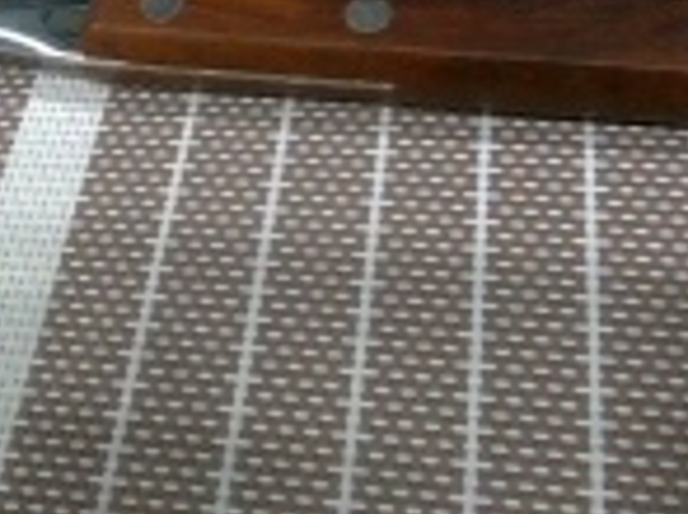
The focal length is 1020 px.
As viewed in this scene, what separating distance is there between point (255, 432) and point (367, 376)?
0.046 feet

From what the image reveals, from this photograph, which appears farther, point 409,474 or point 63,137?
point 63,137

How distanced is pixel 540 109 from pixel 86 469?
70mm

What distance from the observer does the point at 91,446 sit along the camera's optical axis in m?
0.11

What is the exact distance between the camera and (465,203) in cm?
12.5

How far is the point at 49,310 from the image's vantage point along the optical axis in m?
0.12

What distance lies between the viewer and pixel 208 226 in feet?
0.41

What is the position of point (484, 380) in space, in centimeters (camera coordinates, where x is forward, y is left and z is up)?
(11.3, -1.5, -1.4)

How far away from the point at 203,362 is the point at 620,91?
0.06 m

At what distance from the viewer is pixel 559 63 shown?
0.412 ft

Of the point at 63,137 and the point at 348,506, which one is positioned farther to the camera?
the point at 63,137

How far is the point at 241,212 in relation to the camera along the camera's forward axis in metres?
0.13

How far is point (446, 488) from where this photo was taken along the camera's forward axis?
0.11 metres

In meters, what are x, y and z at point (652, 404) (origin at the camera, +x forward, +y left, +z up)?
(0.112, -0.033, -0.016)

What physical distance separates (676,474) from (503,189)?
3.8cm

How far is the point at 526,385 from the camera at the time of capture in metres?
0.11

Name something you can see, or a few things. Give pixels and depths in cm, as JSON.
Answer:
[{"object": "striped mat", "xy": [386, 455], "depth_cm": 10.9}, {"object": "fork", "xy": [105, 35], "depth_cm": 13.2}]
